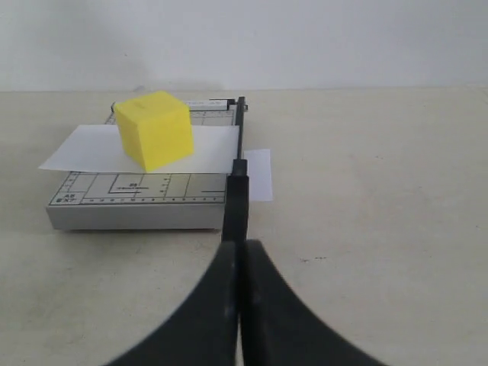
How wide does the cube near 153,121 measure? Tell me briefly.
About 83 millimetres, judging by the image.
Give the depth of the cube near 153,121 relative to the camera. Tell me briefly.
About 378 millimetres.
